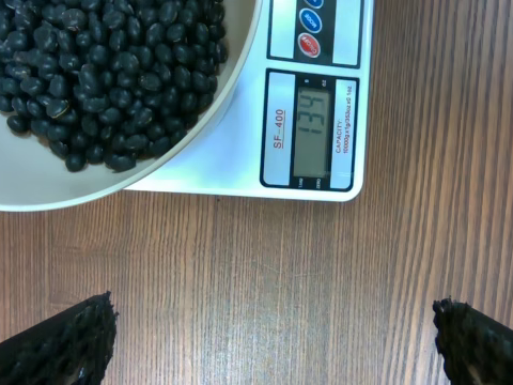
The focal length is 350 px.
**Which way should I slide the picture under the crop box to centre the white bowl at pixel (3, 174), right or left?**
right

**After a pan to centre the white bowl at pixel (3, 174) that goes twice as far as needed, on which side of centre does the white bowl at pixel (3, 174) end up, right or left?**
right

